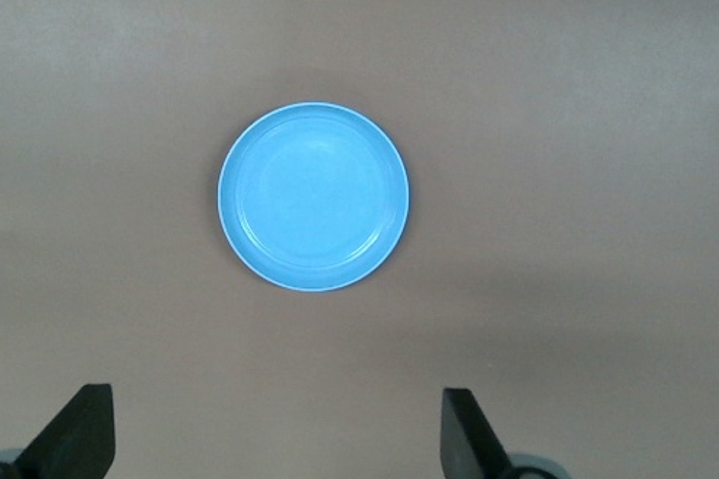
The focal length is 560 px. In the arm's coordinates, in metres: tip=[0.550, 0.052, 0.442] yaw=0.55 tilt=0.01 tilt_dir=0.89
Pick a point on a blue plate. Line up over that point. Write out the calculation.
Blue plate: at (314, 186)
Going straight down, the gripper lands at: (300, 207)
Offset right in the picture ≈ 0.014 m
Offset up in the picture ≈ 0.022 m
Picture right, in the arm's axes = (cos(yaw), sin(yaw)) = (cos(0.55), sin(0.55)) = (0.853, 0.523)
Picture up, in the arm's axes = (-sin(yaw), cos(yaw)) = (-0.523, 0.853)
Move = offset right × picture right + offset up × picture up = 0.014 × (0.853, 0.523) + 0.022 × (-0.523, 0.853) = (0.000, 0.026) m
New position = tip + move = (0.550, 0.052) + (0.000, 0.026) = (0.550, 0.078) m
Distance to move = √(0.000² + 0.026²) = 0.026 m
Already lined up (within 0.02 m)? 0.026 ≥ 0.02, so no
